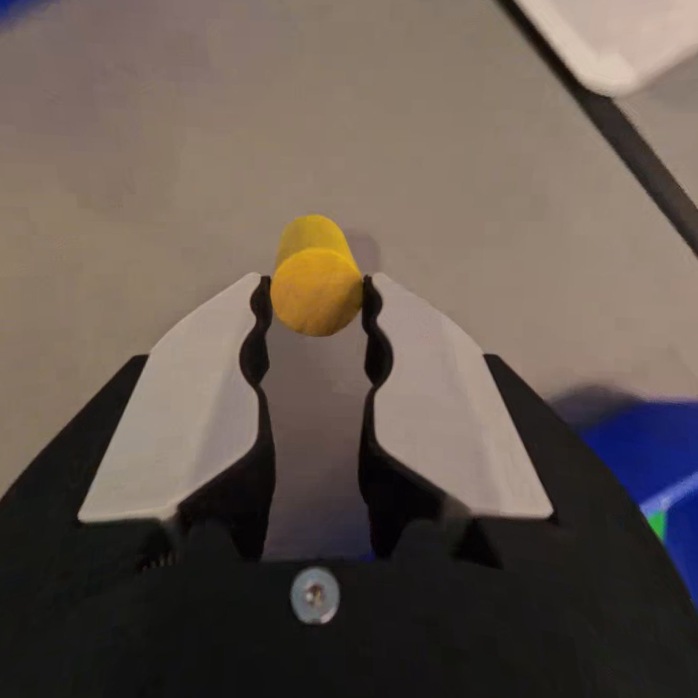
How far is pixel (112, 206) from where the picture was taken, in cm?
25.1cm
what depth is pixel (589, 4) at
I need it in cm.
27.8cm
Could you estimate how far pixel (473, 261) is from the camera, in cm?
27.1cm
